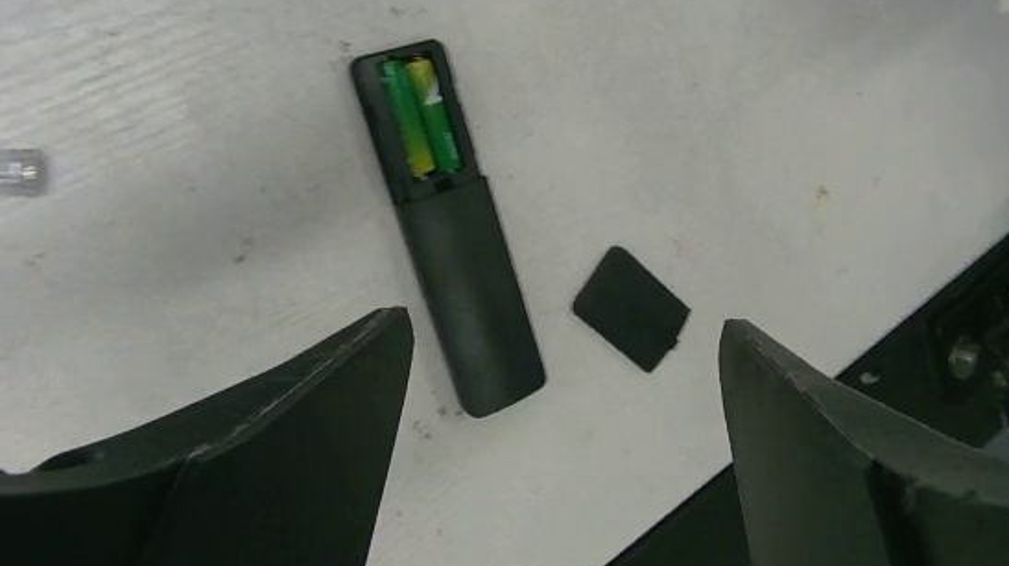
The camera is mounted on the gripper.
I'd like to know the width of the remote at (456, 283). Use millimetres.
about 38 mm
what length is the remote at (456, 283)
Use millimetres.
about 148 mm
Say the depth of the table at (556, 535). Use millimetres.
about 339 mm
